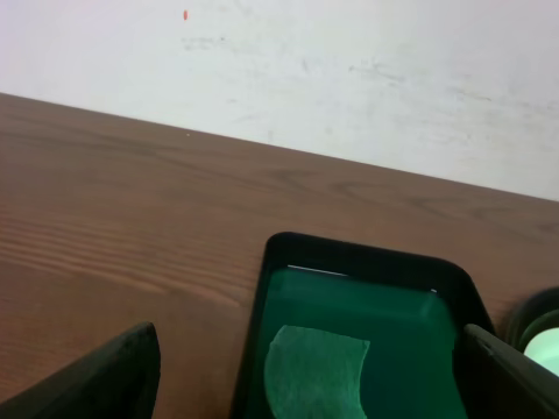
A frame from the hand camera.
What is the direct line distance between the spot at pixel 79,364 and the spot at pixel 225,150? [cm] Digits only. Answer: 49.3
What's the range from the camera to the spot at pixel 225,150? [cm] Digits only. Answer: 55.1
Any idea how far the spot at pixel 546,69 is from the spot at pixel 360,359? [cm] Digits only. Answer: 47.9
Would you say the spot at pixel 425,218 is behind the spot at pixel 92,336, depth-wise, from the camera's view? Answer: Yes
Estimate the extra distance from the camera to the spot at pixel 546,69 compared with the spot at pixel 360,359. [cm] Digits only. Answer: 22.8
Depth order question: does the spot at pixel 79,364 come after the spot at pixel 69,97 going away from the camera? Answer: No
